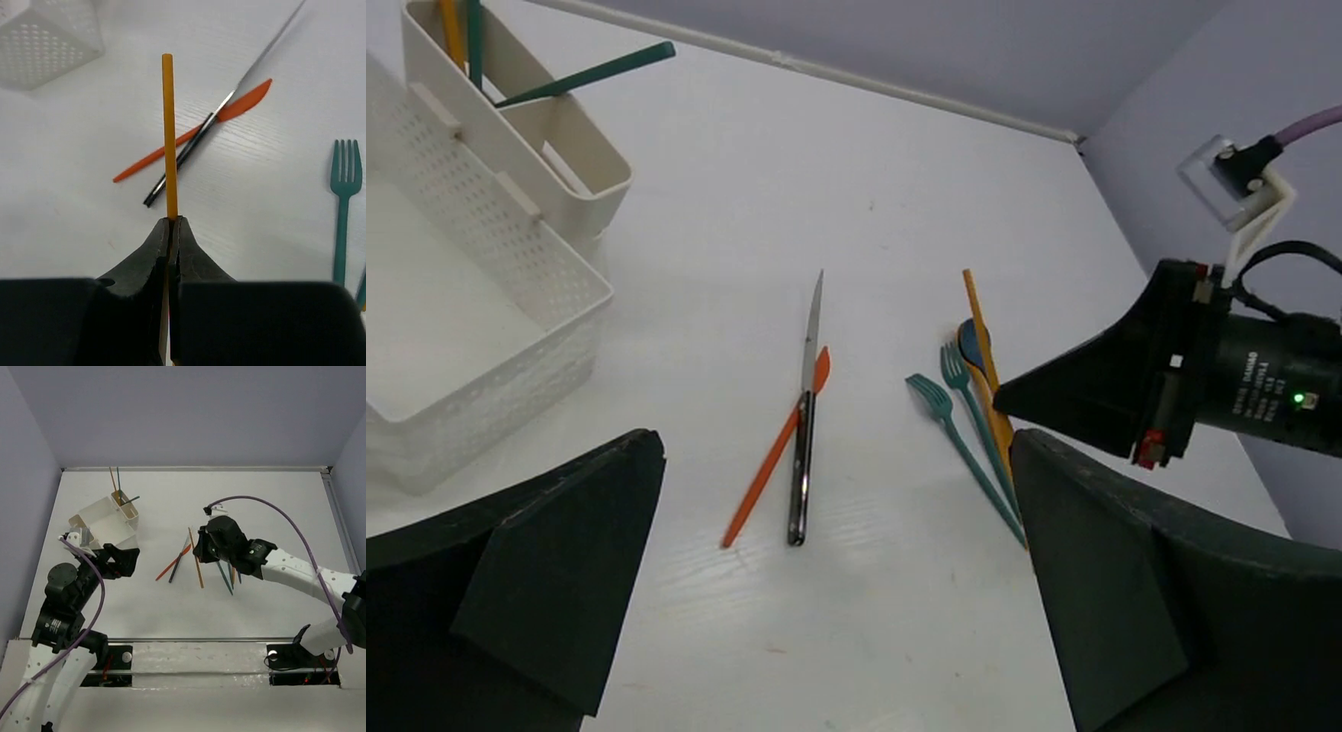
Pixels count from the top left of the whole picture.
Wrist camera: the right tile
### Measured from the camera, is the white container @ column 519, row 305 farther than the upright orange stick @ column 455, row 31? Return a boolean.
True

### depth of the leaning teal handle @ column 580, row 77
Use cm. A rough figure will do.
Looks like 30cm.

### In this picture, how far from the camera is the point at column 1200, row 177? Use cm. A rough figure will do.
It's 27cm away.

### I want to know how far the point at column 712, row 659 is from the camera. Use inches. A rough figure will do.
Maybe 14in.

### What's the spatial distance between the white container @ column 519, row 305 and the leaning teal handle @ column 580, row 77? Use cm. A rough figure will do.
It's about 16cm.

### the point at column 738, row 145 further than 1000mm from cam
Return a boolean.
False

